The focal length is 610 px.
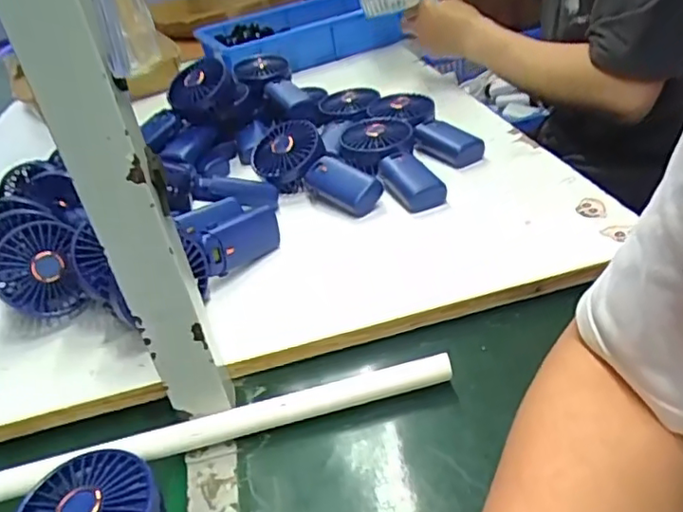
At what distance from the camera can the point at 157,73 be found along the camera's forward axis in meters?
1.068

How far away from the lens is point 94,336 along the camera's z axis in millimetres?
533

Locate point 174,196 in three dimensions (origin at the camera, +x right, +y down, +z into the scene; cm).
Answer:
(-17.2, -6.1, 62.2)

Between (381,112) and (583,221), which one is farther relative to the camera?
(381,112)

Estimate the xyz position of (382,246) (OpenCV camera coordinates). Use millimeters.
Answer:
(43, -9, 625)

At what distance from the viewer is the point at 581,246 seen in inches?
21.38

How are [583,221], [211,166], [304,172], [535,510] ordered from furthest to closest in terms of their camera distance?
[211,166]
[304,172]
[583,221]
[535,510]

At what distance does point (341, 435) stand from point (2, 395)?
0.905 ft

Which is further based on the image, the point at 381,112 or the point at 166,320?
the point at 381,112

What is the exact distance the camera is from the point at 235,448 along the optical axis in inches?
16.92

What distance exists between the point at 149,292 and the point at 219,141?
1.433ft

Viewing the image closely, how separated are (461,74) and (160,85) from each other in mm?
901

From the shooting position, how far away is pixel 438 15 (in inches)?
34.15

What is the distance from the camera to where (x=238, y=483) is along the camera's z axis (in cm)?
40.4

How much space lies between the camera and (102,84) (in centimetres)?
30.5

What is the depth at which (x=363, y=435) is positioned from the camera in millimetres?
424

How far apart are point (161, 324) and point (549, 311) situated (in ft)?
1.014

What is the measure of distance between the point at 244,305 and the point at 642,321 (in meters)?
0.370

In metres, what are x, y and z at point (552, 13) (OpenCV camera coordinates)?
(0.312, -0.358, 0.894)

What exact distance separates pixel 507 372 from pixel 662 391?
6.22 inches

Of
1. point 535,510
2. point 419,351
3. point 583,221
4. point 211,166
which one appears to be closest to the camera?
point 535,510

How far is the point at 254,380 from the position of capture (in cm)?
48.1
